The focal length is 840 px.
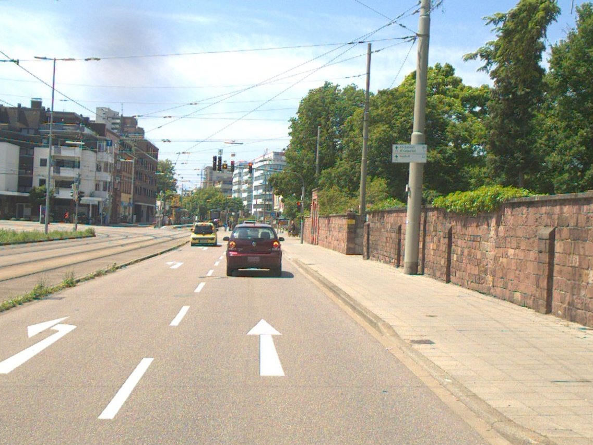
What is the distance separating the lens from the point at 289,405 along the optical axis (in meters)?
7.12

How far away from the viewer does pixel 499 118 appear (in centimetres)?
3571

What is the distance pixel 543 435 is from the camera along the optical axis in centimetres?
604

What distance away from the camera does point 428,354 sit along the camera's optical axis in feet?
32.2

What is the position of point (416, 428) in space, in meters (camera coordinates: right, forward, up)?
(0.92, 6.49, -1.51)

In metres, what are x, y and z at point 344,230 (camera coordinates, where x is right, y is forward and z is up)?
(2.43, 43.24, -0.39)

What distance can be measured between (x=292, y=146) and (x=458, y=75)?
16.3m

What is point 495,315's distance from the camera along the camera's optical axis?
1356 cm

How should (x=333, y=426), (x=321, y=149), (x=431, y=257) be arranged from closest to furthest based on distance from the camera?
(x=333, y=426) → (x=431, y=257) → (x=321, y=149)

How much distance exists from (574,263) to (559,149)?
1729 inches

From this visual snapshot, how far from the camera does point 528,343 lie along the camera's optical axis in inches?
417

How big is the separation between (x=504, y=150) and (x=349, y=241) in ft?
30.5

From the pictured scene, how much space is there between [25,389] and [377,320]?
20.9ft

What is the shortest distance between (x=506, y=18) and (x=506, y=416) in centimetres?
646

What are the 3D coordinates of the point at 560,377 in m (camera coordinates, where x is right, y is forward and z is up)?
(2.62, 8.43, -1.47)

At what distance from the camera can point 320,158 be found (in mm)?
77453

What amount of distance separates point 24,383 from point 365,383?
3275 millimetres

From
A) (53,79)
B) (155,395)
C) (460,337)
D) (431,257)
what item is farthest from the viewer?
(53,79)

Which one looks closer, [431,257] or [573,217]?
[573,217]

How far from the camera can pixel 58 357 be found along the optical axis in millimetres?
9483

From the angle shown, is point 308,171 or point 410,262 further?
point 308,171

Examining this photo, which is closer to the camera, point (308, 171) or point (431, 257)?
point (431, 257)

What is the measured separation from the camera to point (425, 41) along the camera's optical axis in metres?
24.8
